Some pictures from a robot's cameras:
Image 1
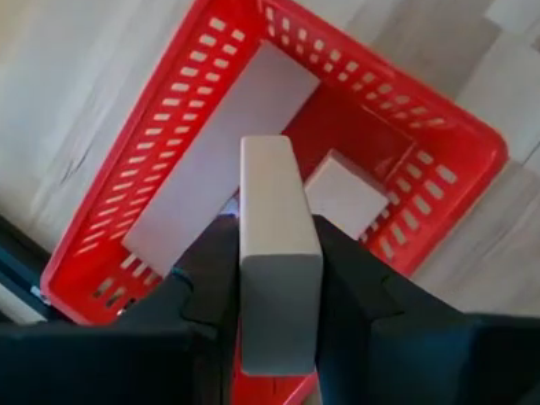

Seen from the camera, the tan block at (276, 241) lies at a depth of 8.1 cm.
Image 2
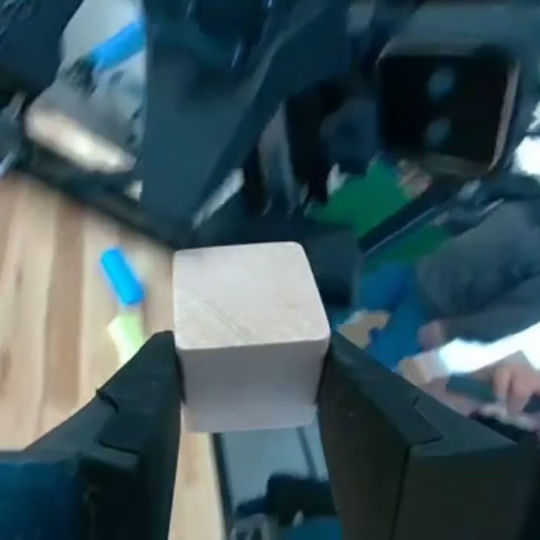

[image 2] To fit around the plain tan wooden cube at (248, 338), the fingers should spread 3.0 cm.
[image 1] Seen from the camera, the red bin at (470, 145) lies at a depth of 15.0 cm.
